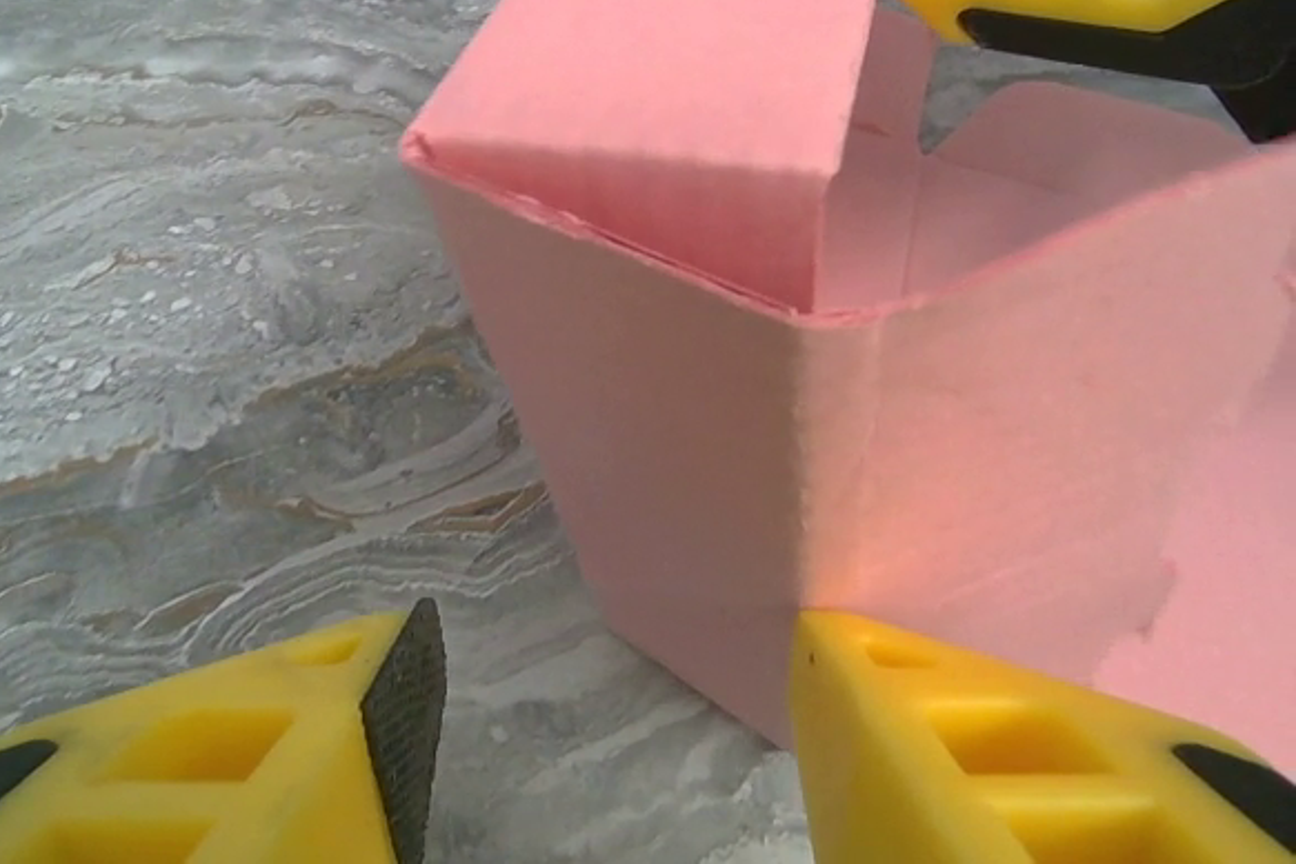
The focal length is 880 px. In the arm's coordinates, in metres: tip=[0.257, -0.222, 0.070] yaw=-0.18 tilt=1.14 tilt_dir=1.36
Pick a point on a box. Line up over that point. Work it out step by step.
Box: at (719, 465)
Where the gripper would land: (584, 782)
Gap right in the picture ~ 0.010 m
Gap up in the picture ~ 0.012 m
Picture right, in the arm's axes = (cos(yaw), sin(yaw)) = (cos(-0.18), sin(-0.18)) = (0.984, -0.179)
Picture up, in the arm's axes = (-sin(yaw), cos(yaw)) = (0.179, 0.984)
Move = gap right * picture right + gap up * picture up = 0.010 * (0.984, -0.179) + 0.012 * (0.179, 0.984) = (0.012, 0.010) m
New position = tip + move = (0.257, -0.222) + (0.012, 0.010) = (0.269, -0.212) m
Distance to move = sqrt(0.012**2 + 0.010**2) = 0.016 m
Already lined up (within 0.02 m)? 0.016 < 0.02, so yes
